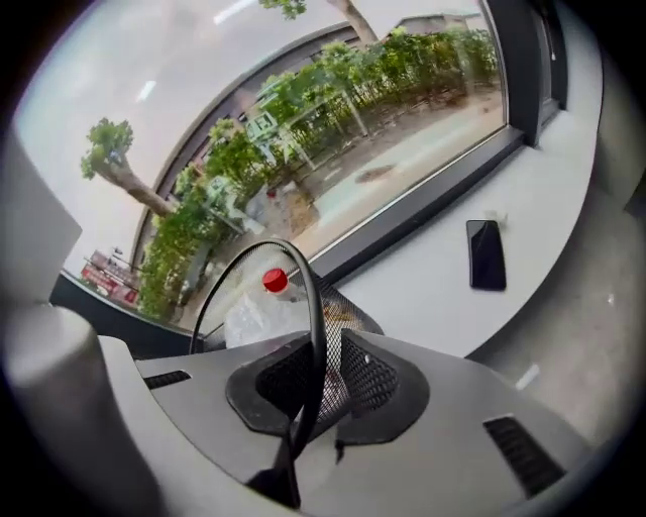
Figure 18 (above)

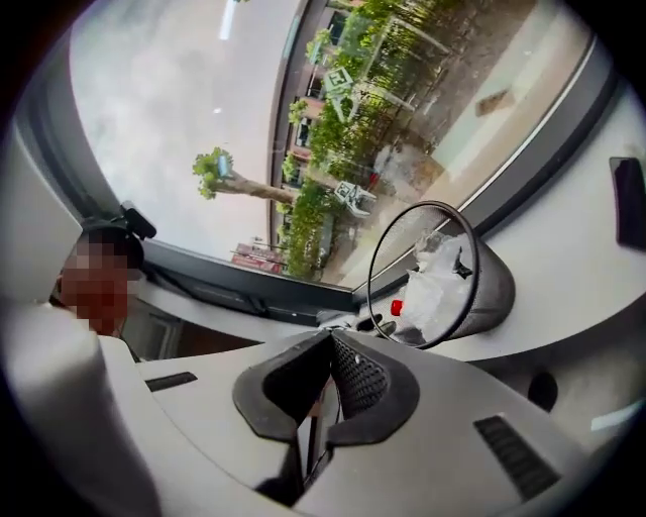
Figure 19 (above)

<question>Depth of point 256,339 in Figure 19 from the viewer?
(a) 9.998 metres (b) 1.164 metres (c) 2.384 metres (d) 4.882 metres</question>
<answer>b</answer>
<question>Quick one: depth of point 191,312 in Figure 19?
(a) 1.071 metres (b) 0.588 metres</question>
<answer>a</answer>
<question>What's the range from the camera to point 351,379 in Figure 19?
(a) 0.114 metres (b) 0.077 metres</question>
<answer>b</answer>
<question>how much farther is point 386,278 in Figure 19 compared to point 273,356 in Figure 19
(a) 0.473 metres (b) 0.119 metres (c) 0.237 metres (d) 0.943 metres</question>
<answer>a</answer>
